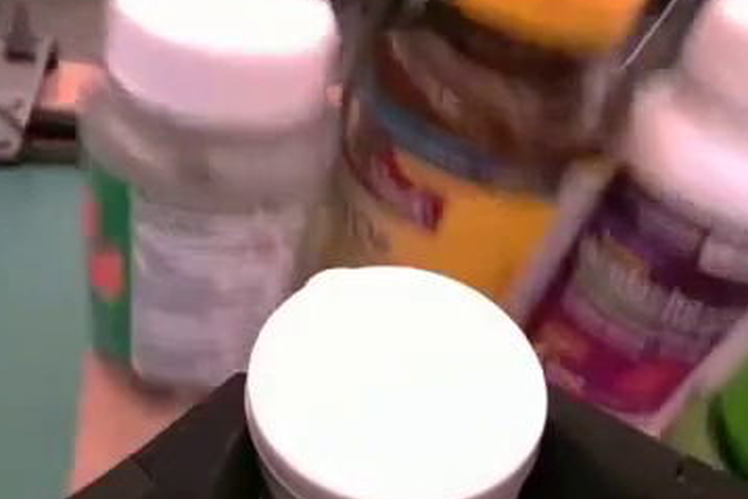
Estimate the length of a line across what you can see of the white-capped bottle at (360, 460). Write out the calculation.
Physical span ≈ 3.2 cm
Opposite edges: (260, 460), (535, 460)
Span in pixels = 535 − 260 = 275 px
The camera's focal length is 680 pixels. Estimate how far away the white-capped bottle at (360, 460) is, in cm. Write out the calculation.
Distance from the camera = focal length × physical span / span in pixels = 680 × 3.2 / 275 = 7.9 cm
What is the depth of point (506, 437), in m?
0.080
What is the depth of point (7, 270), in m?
0.427
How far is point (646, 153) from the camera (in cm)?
17.5
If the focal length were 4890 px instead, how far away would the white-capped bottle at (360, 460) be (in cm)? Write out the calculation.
Distance from the camera = focal length × physical span / span in pixels = 4890 × 3.2 / 275 = 56.9 cm
